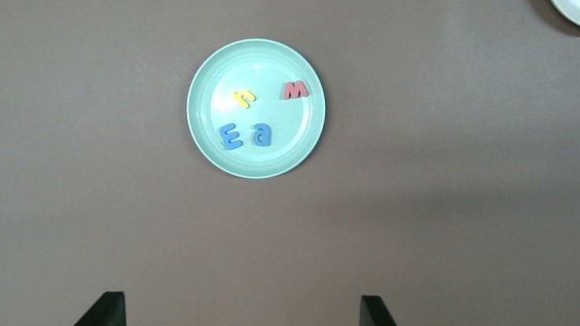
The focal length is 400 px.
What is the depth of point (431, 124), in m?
0.591
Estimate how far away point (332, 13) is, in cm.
57.7
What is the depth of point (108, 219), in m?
0.625
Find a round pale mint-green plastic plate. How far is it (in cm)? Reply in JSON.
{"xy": [259, 67], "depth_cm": 58.5}
